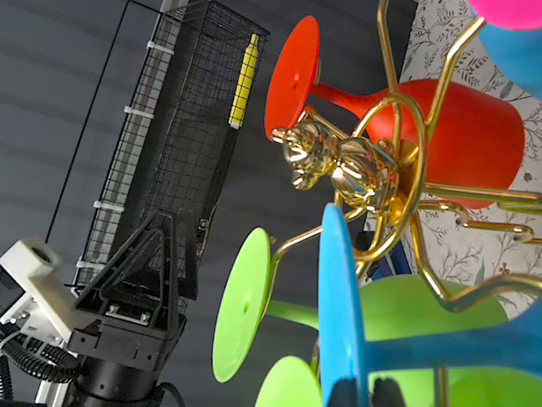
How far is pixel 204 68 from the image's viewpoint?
689 mm

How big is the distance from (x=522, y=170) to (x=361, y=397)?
45.6 centimetres

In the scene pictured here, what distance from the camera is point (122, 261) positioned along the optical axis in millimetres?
358

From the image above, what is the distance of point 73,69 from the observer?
2.183 ft

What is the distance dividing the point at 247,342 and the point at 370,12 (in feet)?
2.247

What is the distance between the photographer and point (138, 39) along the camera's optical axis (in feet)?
2.230

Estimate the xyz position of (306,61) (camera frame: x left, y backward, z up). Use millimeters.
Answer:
(-22, -267, 80)

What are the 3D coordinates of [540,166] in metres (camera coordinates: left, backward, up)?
(-0.284, -0.433, 0.035)

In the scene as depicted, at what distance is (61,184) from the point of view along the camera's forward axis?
68.0cm

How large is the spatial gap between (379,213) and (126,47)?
1.913 feet

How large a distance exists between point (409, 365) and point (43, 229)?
0.655 meters

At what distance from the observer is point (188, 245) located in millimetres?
453

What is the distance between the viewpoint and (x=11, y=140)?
0.658 m

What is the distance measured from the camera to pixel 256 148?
2.445 feet

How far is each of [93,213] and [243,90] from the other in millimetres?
257

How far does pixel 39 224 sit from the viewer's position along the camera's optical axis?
679mm

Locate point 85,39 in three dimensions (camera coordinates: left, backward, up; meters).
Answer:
(0.242, -0.664, 0.212)

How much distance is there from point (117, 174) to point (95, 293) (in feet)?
1.150
